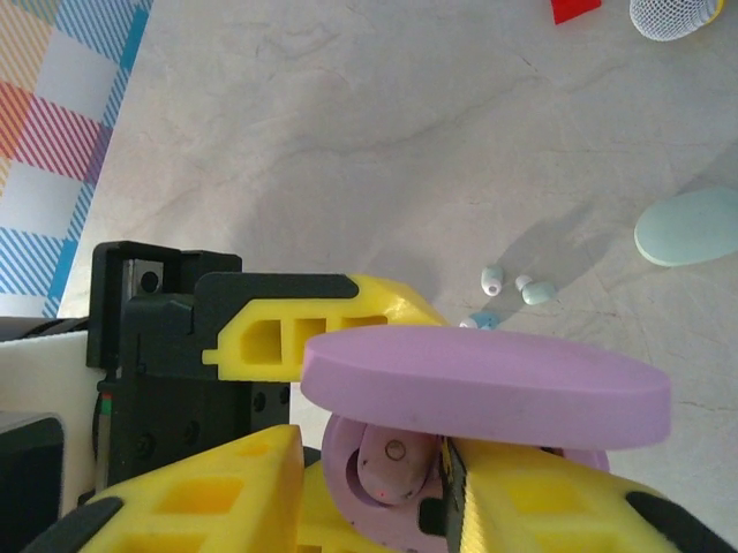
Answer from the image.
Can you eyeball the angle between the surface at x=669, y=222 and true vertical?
about 87°

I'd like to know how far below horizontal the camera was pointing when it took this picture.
about 61°

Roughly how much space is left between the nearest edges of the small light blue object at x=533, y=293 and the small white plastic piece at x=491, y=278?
about 0.9 centimetres

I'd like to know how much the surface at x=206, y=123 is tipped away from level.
about 0°

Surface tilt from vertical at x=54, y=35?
about 0°

